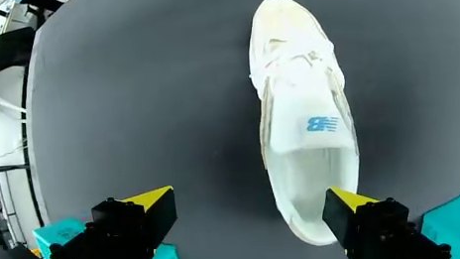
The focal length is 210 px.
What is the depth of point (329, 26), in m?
0.27
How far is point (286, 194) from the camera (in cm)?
18.3
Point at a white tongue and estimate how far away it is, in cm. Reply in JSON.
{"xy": [306, 121], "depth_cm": 14.4}
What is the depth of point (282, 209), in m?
0.18
